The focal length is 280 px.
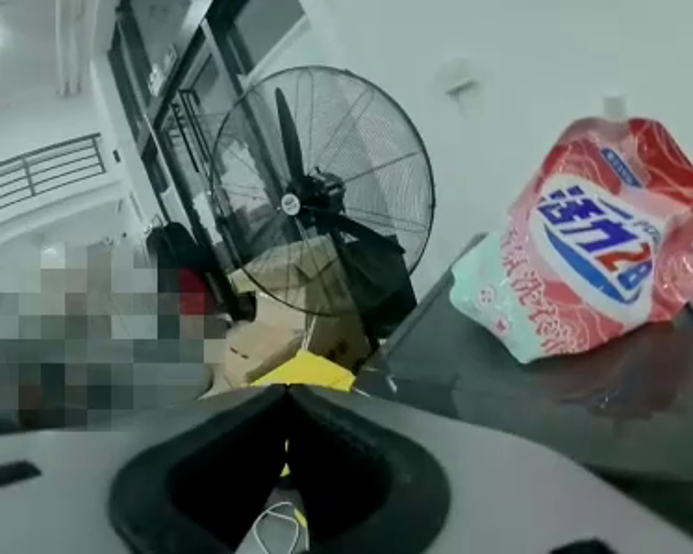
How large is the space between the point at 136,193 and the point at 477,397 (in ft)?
14.006

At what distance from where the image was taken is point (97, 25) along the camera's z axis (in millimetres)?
1911

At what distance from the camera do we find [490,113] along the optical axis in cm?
69.3

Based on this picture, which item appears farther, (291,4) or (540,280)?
(291,4)

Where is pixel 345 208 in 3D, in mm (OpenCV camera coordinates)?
(0, -213, 858)

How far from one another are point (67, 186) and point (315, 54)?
4436 mm

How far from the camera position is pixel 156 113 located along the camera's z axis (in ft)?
7.326

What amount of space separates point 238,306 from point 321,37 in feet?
9.280

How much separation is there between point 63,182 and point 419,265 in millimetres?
5063

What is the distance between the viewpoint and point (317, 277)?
1357 millimetres

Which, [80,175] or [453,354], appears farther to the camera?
[80,175]

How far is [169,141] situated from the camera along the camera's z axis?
254.3 centimetres

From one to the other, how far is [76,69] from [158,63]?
108.48 inches

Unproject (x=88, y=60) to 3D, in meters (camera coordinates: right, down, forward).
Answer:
(-3.864, -3.366, 2.407)

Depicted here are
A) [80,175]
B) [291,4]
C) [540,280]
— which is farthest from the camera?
[80,175]

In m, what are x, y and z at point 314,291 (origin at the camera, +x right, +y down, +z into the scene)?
(-0.153, 0.072, 1.334)

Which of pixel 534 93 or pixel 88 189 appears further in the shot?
pixel 88 189

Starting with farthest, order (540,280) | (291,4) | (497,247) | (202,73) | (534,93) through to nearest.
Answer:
1. (202,73)
2. (291,4)
3. (534,93)
4. (497,247)
5. (540,280)

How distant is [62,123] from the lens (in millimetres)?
2640

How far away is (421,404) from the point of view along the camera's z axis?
0.257 meters

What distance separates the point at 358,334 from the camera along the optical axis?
63.04 inches

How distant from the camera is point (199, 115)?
6.462ft

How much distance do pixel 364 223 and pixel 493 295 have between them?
0.585m
